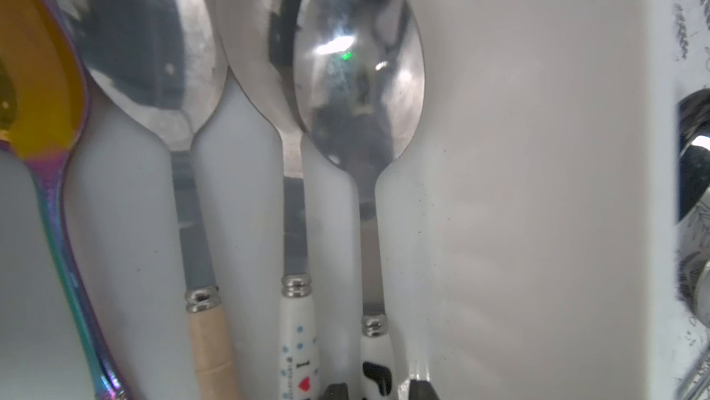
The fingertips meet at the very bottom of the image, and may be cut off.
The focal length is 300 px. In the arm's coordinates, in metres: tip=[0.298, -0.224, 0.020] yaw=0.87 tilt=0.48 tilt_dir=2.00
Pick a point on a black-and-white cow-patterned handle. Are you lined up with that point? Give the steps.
Black-and-white cow-patterned handle: pixel (377, 372)
Where the gripper would land: (374, 394)
Offset right in the image ≈ 0.000 m
Offset up in the image ≈ 0.009 m
Image right, in the arm's axes = (cos(yaw), sin(yaw)) = (cos(0.87), sin(0.87)) = (0.645, 0.764)
Image up, in the arm's axes = (-sin(yaw), cos(yaw)) = (-0.764, 0.645)
Move = offset right * image right + offset up * image up = 0.000 * (0.645, 0.764) + 0.009 * (-0.764, 0.645) = (-0.007, 0.006) m
Target = tip + move = (0.298, -0.224) + (-0.007, 0.006) = (0.291, -0.218) m
Distance to move = sqrt((-0.007)^2 + 0.006^2) = 0.009 m
Lined up (within 0.02 m)? 0.009 < 0.02, so yes
